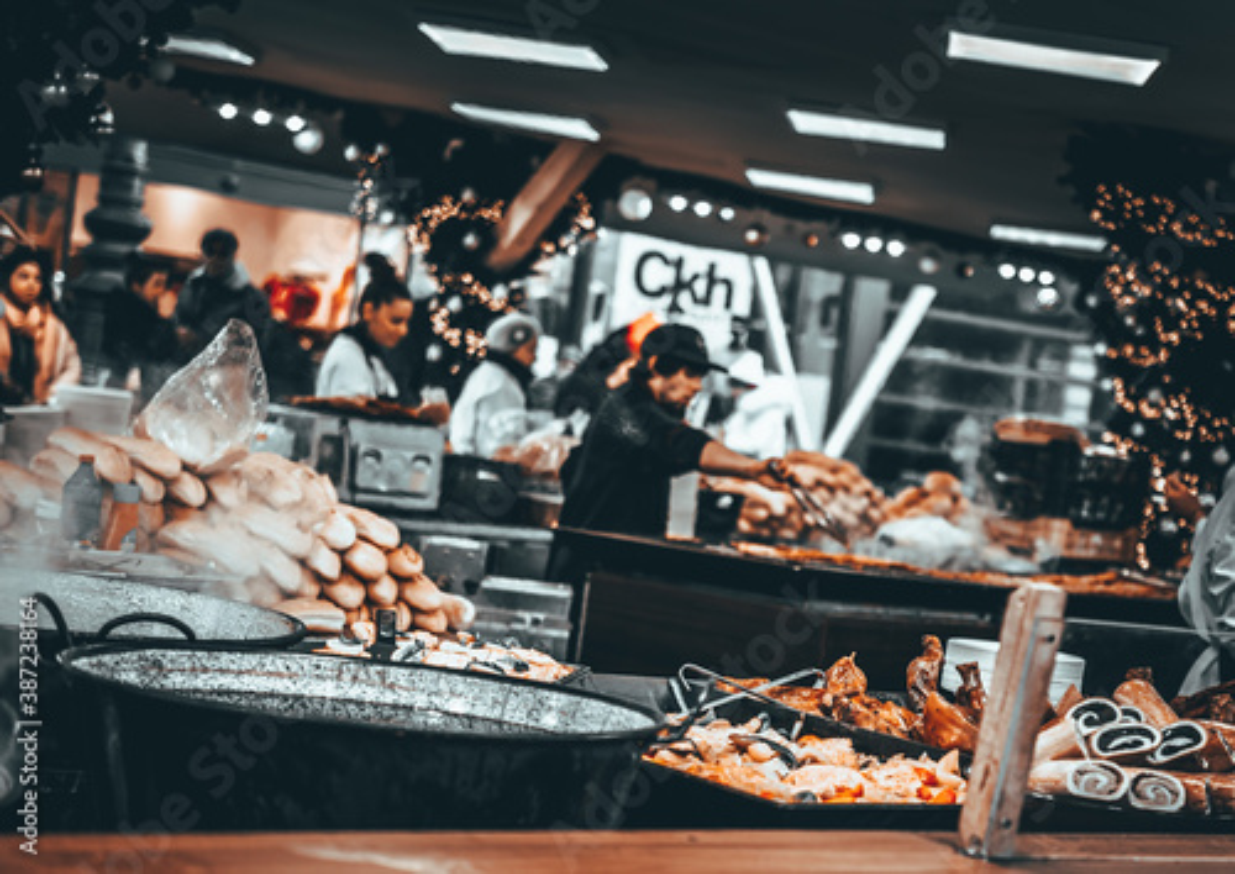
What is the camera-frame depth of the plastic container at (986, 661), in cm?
325.6
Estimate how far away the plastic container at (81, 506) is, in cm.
307.0
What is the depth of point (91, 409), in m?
4.781
